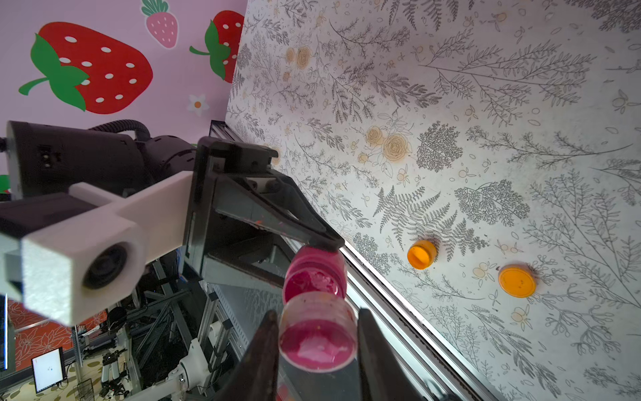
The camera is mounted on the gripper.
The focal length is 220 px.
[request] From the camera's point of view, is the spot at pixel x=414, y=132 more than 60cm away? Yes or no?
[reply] No.
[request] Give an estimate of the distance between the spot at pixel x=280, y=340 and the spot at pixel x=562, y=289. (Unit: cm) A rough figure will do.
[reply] That's roughly 33cm.
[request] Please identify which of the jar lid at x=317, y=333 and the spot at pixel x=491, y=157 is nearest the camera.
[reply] The closer one is the jar lid at x=317, y=333.
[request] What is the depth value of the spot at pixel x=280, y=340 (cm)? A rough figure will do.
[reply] It's roughly 8cm from the lens.
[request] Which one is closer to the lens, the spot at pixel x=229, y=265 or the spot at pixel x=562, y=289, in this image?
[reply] The spot at pixel x=229, y=265.
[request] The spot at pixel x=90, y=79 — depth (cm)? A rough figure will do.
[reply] It's roughly 49cm from the lens.
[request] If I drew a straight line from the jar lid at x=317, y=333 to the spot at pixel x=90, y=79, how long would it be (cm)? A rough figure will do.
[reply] About 71cm, straight-line.
